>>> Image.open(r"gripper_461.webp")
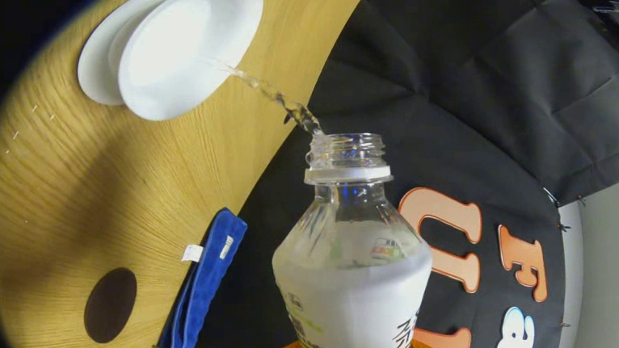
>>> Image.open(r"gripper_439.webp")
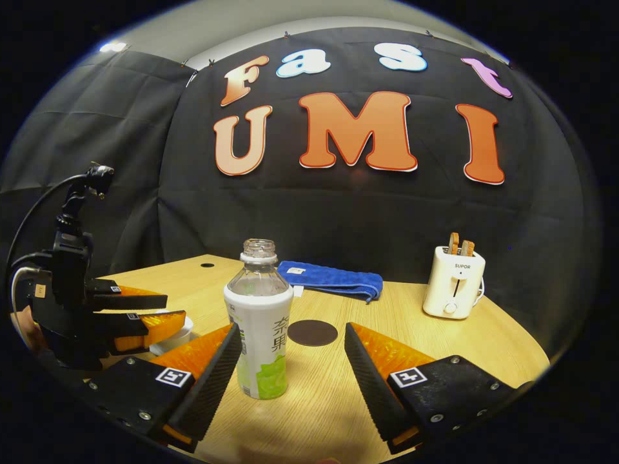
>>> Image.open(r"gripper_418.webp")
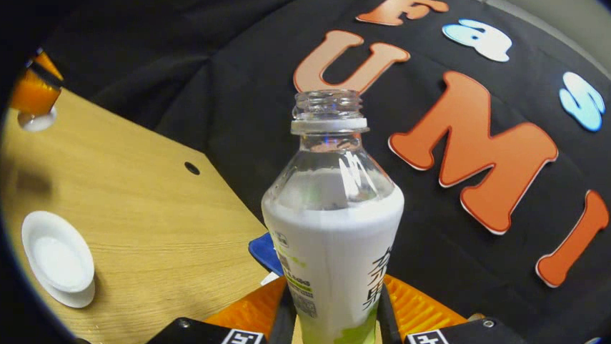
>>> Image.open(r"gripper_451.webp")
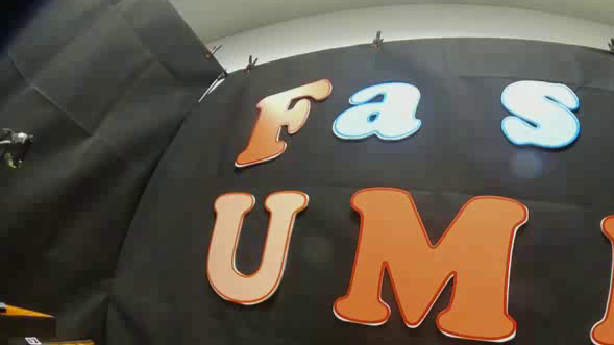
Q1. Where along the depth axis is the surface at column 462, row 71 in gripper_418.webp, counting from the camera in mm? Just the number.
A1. 448

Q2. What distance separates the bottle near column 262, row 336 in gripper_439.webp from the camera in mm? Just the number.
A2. 150

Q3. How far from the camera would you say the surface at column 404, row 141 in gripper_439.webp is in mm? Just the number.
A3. 499

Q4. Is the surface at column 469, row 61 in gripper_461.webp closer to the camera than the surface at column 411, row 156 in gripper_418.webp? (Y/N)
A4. N.

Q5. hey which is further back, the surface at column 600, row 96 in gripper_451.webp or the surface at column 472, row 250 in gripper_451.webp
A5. surface at column 600, row 96 in gripper_451.webp

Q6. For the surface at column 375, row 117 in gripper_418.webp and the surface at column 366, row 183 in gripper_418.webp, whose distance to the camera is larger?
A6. surface at column 375, row 117 in gripper_418.webp

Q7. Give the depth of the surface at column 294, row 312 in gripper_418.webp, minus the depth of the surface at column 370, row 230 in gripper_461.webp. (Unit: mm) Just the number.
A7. 27

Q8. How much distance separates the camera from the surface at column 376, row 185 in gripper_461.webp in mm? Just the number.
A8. 86

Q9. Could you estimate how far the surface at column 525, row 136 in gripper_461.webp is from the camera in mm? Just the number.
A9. 706

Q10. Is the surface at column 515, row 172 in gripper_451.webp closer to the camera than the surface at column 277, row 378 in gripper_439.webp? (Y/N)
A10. N.

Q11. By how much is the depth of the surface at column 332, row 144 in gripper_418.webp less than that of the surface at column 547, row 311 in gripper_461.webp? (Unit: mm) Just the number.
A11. 479

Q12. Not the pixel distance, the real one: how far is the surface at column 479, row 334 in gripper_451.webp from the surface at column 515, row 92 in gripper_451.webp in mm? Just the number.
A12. 690

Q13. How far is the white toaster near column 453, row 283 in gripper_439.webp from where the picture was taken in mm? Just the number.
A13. 352

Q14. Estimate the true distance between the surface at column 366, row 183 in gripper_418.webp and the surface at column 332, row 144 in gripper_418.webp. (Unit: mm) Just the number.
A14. 20

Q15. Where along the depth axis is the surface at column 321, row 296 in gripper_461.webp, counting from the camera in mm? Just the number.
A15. 68

